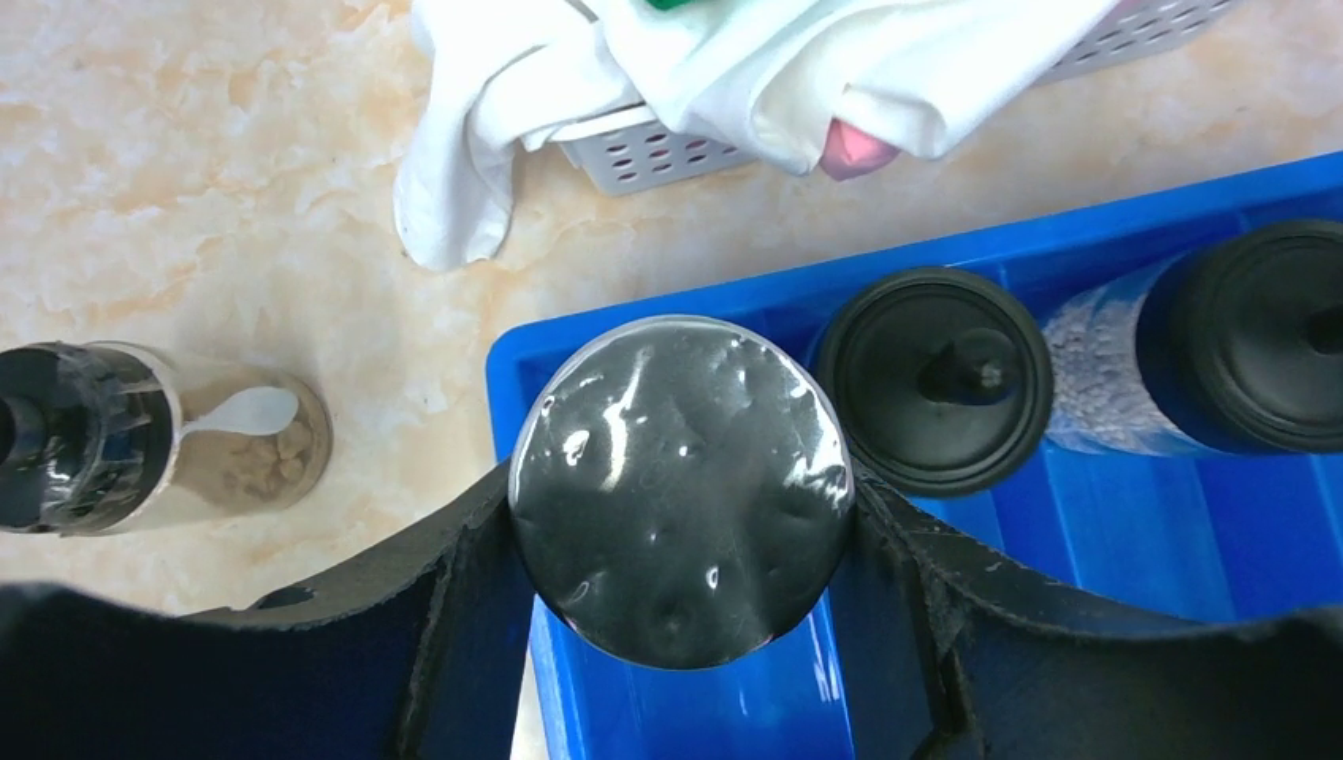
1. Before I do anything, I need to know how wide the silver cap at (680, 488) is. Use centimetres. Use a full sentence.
The real width of the silver cap at (680, 488) is roughly 5.5cm.
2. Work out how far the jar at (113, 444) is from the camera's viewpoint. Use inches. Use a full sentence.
The depth of the jar at (113, 444) is 8.0in.
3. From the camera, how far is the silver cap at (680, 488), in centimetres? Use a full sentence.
From the viewpoint of this photo, the silver cap at (680, 488) is 10.9cm away.
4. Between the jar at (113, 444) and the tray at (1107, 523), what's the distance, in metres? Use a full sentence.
The 3D distance between the jar at (113, 444) and the tray at (1107, 523) comes to 0.354m.
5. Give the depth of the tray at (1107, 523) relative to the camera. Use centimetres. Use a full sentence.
The tray at (1107, 523) appears at a camera distance of 27.7cm.
